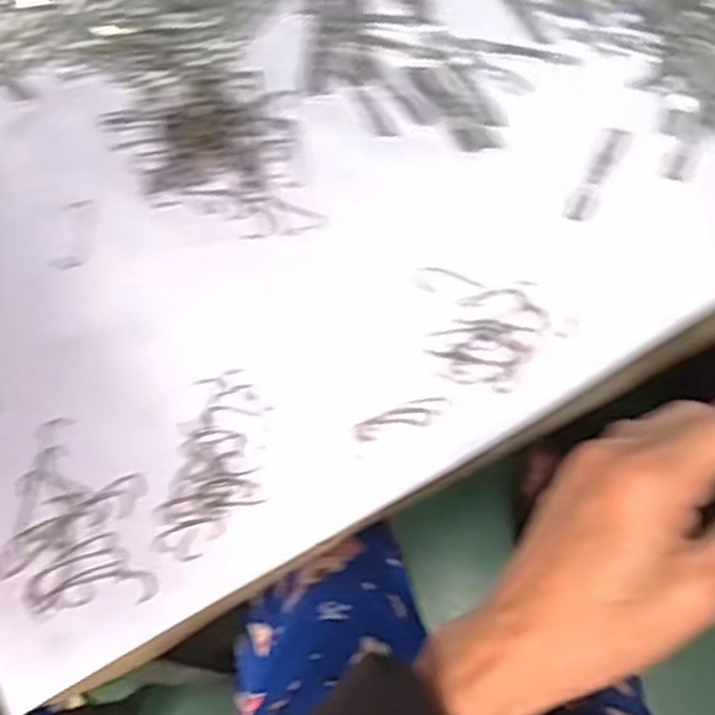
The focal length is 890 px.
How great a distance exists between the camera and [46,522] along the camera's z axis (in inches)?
18.16

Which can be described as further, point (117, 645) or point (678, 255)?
point (678, 255)

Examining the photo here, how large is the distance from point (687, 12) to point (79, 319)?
0.409m

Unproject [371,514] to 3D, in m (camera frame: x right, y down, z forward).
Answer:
(0.007, 0.085, 0.472)

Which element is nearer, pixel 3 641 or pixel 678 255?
pixel 3 641

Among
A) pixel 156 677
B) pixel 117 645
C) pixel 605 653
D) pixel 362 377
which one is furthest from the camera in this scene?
pixel 156 677

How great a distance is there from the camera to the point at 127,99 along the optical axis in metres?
0.553

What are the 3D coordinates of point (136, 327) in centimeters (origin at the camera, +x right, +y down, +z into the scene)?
(-12.5, -1.5, 50.3)

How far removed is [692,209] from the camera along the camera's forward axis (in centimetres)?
52.9

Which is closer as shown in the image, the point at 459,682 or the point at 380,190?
the point at 459,682

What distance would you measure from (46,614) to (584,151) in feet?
1.319

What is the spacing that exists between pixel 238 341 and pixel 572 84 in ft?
0.843

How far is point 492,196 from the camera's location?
0.536 meters

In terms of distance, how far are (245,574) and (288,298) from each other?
159mm

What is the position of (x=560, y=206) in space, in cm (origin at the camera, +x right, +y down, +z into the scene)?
(11.6, -8.5, 53.1)

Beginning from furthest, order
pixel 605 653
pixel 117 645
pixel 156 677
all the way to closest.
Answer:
pixel 156 677 > pixel 117 645 > pixel 605 653

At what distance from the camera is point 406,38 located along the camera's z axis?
57.3 cm

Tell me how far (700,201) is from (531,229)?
0.323 feet

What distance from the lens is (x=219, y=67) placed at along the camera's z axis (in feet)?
1.832

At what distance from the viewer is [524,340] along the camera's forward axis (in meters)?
0.502

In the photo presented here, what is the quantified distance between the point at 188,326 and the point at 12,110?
7.07 inches

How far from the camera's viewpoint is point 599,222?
528 millimetres

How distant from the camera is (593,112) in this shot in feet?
1.832
